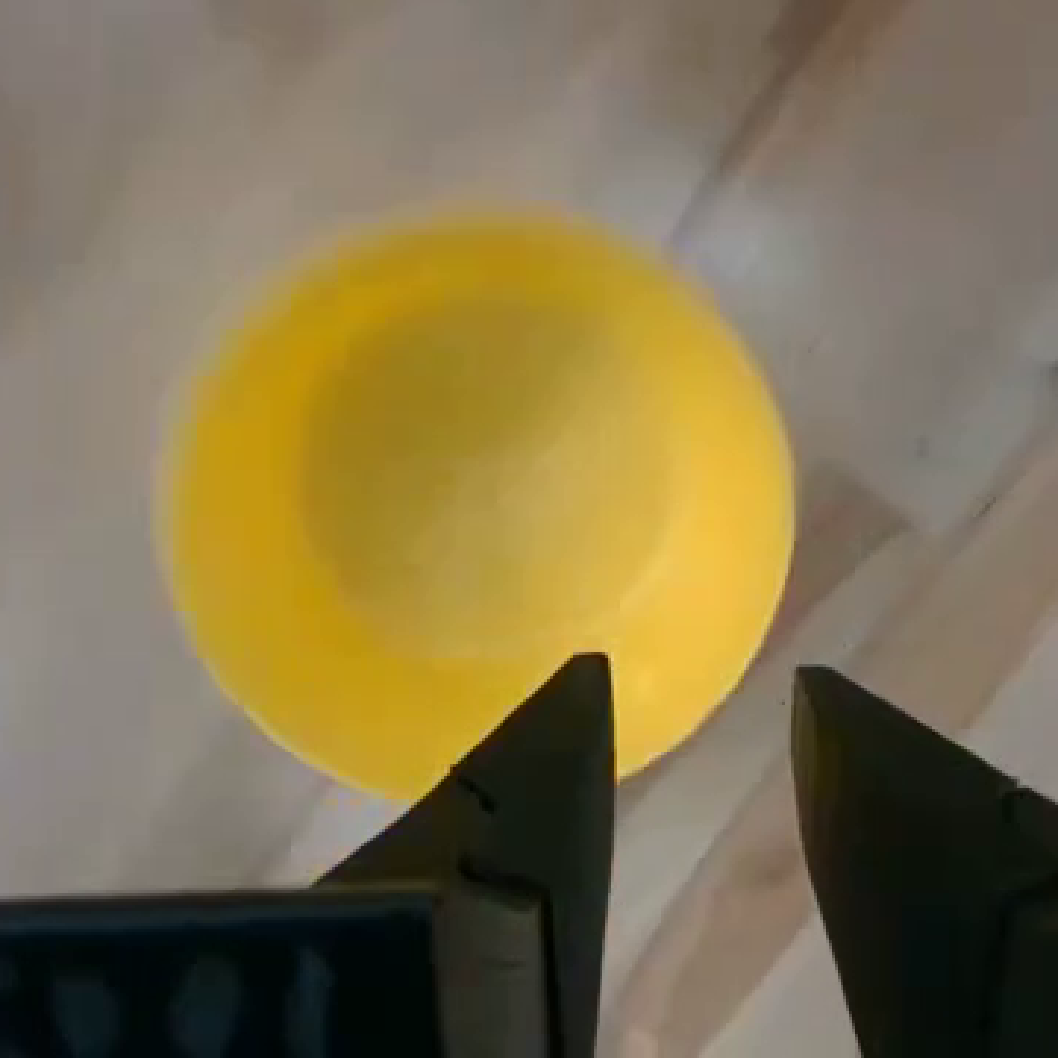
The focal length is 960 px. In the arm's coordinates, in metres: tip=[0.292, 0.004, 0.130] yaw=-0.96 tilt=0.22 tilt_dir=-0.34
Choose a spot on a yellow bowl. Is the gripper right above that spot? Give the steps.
Yellow bowl: pixel (477, 498)
Spot straight below the gripper: (583, 507)
Gap right in the picture: about -0.025 m
Gap up in the picture: about 0.003 m
Picture right, in the arm's axes = (cos(yaw), sin(yaw)) = (cos(-0.96), sin(-0.96)) = (0.574, -0.819)
Picture up, in the arm's axes = (-sin(yaw), cos(yaw)) = (0.819, 0.574)
Move = gap right * picture right + gap up * picture up = -0.025 * (0.574, -0.819) + 0.003 * (0.819, 0.574) = (-0.012, 0.022) m
Target = tip + move = (0.292, 0.004) + (-0.012, 0.022) = (0.280, 0.026) m
Length of the move = sqrt((-0.012)^2 + 0.022^2) = 0.025 m
Lined up (within 0.02 m)? 0.025 >= 0.02, so no
